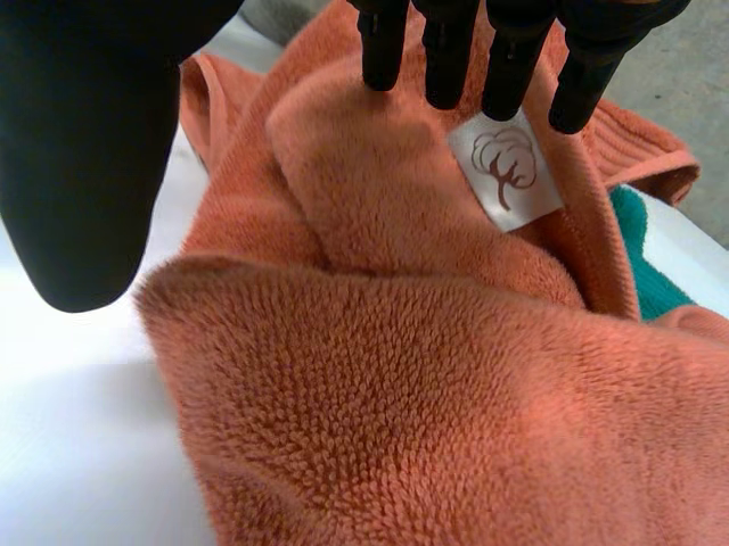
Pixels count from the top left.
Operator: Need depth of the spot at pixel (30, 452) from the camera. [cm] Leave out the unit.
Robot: 13.4
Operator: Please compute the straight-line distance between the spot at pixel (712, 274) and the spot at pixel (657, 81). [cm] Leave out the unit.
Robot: 34.8
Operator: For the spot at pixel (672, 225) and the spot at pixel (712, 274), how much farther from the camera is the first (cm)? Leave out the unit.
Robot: 8.6
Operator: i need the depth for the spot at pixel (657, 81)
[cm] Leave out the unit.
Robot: 65.6
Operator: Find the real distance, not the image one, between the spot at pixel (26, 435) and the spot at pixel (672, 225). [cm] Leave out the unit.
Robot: 65.2
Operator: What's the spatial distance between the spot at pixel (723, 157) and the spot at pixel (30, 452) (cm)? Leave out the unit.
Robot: 77.2
